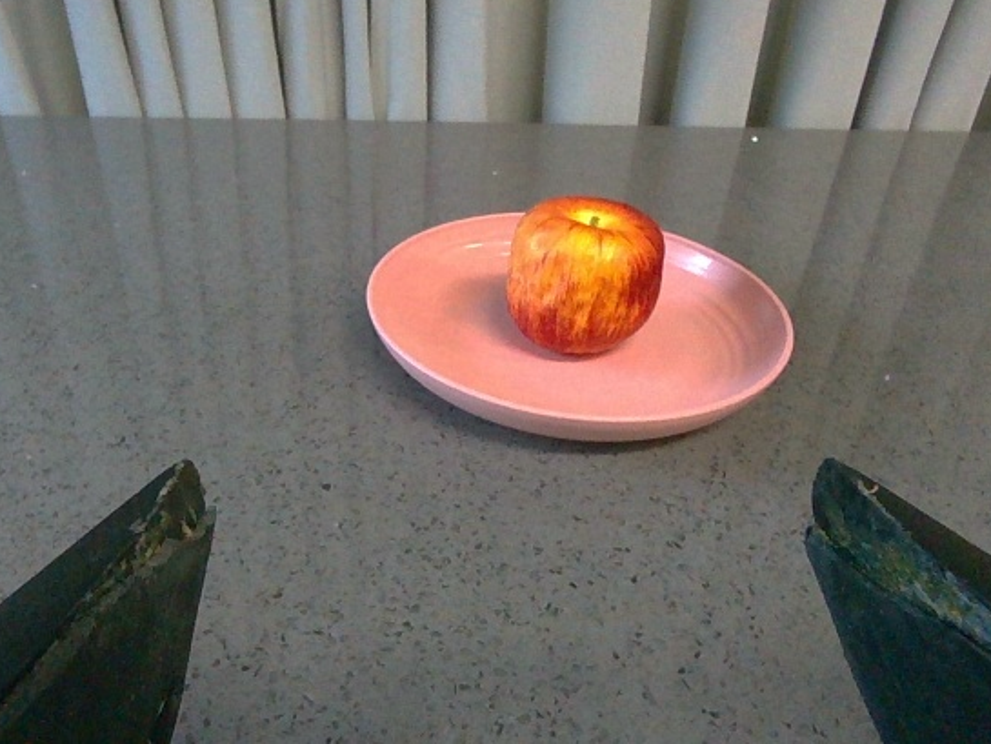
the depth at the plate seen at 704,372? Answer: 32.4 cm.
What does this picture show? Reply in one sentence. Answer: A red and yellow apple sits on a pink plate on a speckled gray surface, with pale curtains behind it and two dark gripper fingers in the foreground.
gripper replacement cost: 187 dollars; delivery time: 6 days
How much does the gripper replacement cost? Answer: The gripper replacement costs 187 dollars.
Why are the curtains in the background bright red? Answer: The curtains are not bright red; they are a pale, grayish-white color.
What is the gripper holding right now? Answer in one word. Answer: Nothing
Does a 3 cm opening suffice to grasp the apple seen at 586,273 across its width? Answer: No.
